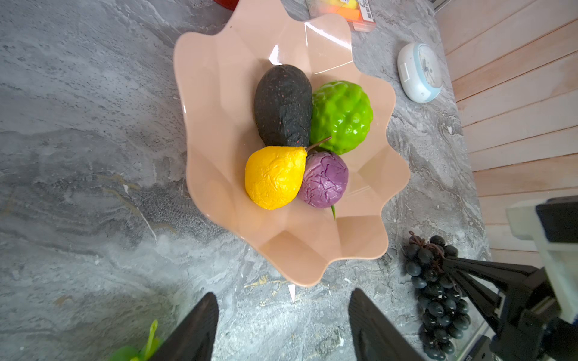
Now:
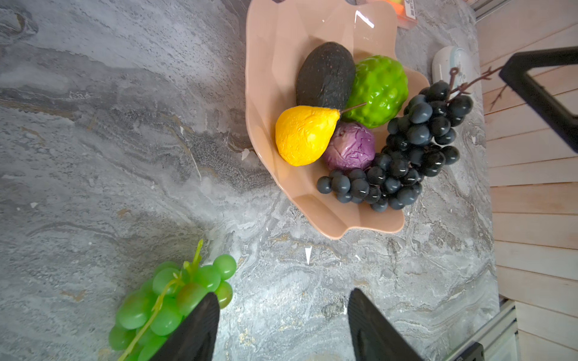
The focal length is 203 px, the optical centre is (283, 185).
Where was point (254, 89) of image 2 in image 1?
[199, 134]
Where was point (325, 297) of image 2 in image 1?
[317, 333]
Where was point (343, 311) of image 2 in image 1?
[340, 343]
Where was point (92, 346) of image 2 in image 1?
out of view
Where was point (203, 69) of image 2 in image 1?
[144, 115]
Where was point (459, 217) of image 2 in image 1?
[447, 211]
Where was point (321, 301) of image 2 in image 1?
[314, 339]
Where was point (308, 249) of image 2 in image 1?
[291, 286]
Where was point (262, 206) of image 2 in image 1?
[233, 251]
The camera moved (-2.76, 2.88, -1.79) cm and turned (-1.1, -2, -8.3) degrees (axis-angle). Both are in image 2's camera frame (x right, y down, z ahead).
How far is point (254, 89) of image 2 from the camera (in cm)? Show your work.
Match in image 1: (199, 134)
Lens distortion: small, but non-square pixels can throw off triangulation
Depth: about 17.3 cm
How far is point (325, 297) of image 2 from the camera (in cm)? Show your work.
Match in image 1: (317, 333)
Lens distortion: small, but non-square pixels can throw off triangulation
Depth: about 25.1 cm
